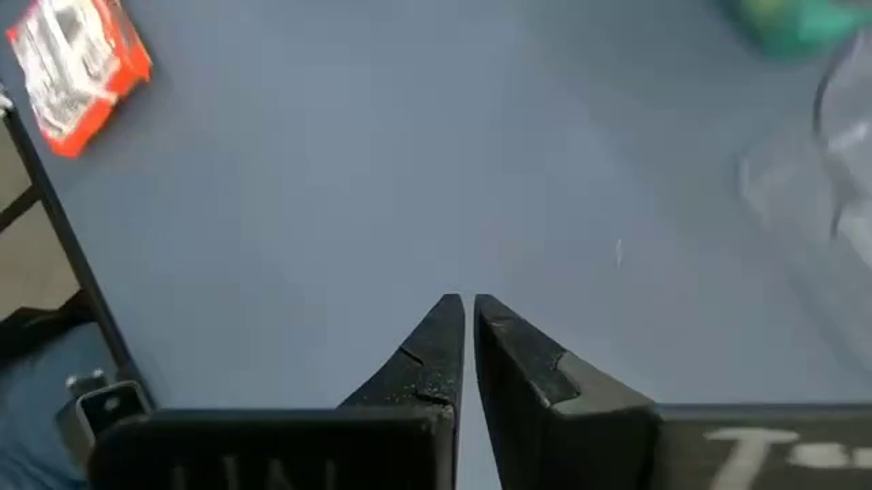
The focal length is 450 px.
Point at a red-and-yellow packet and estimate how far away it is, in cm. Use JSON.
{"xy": [76, 42], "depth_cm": 34.0}
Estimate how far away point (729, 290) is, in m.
0.243
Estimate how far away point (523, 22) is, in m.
0.280
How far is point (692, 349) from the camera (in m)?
0.247
